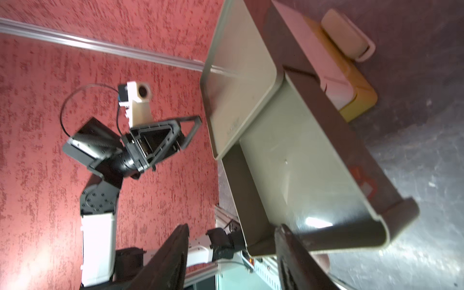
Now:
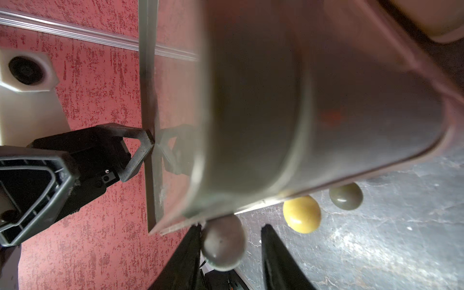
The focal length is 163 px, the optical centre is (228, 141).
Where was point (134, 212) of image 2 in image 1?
[166, 192]
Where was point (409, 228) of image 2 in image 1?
hidden
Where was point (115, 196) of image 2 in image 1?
[152, 178]
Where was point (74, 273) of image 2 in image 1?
[121, 237]
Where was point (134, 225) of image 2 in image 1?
[166, 203]
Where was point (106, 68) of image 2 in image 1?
[148, 78]
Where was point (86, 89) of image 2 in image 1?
hidden
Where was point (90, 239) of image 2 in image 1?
[134, 211]
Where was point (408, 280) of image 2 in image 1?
hidden
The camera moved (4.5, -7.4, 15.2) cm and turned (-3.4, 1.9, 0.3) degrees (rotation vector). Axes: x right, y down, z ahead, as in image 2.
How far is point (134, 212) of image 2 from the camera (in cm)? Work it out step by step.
Same point in image 1: (166, 192)
Lens distortion: small, but non-square pixels can throw off triangulation
Depth ≈ 64.9 cm
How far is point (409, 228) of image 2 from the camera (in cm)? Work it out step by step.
Same point in image 1: hidden, so can't triangulate
Depth ≈ 15.5 cm
